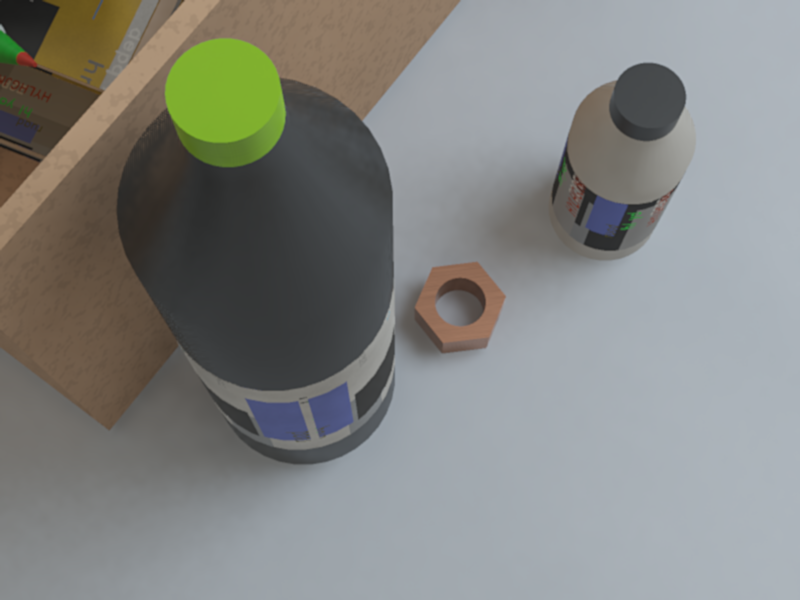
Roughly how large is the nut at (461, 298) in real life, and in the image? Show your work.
Actual size ≈ 4.7 cm
Opposite edges: (440, 351), (477, 262)
Size in pixels = √((477 - 440)² + (351 - 262)²) = 96 px
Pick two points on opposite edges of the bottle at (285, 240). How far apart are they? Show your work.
Actual size ≈ 8.5 cm
Opposite edges: (162, 316), (389, 177)
Size in pixels = √((389 - 162)² + (316 - 177)²) = 266 px
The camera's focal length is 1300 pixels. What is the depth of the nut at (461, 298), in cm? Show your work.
Depth = focal length · actual size / size in pixels = 1300 · 4.7 / 96 = 63.6 cm
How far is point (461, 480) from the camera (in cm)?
62.0
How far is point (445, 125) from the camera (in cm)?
67.5
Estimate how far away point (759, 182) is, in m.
0.666
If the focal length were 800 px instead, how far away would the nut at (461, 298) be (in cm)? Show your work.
Depth = focal length · actual size / size in pixels = 800 · 4.7 / 96 = 39.2 cm
